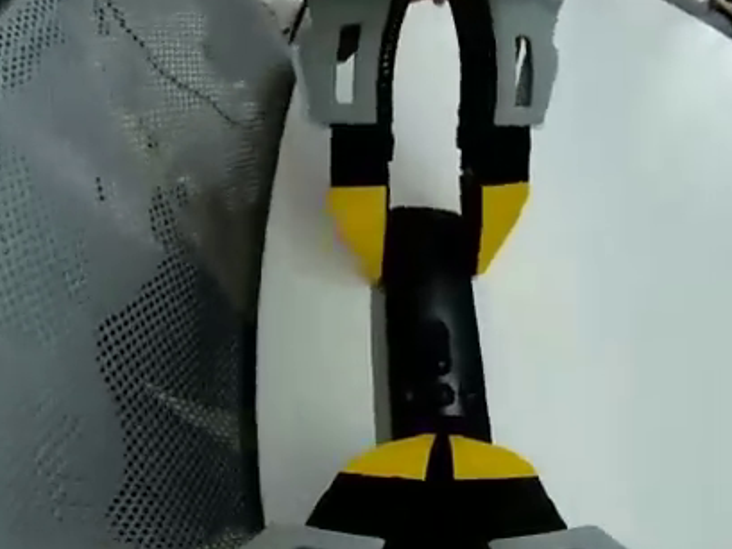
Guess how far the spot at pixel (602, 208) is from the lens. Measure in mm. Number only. 194
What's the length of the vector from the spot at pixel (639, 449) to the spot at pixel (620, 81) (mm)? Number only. 324
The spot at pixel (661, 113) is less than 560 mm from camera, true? yes
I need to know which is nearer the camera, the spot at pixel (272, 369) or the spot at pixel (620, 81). spot at pixel (272, 369)
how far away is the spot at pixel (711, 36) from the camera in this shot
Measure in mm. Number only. 438
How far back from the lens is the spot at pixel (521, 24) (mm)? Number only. 103
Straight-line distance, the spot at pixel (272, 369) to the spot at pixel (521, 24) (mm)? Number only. 165
